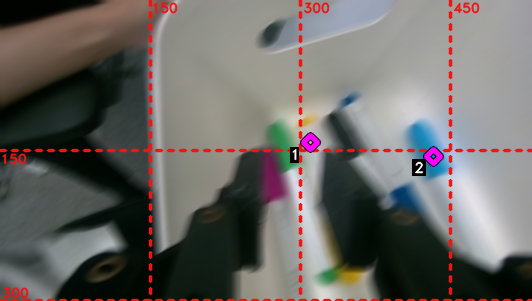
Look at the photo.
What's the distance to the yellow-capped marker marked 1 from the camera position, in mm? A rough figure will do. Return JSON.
{"result_mm": 237}

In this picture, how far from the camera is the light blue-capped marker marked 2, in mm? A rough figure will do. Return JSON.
{"result_mm": 208}

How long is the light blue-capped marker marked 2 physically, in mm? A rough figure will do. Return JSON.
{"result_mm": 45}

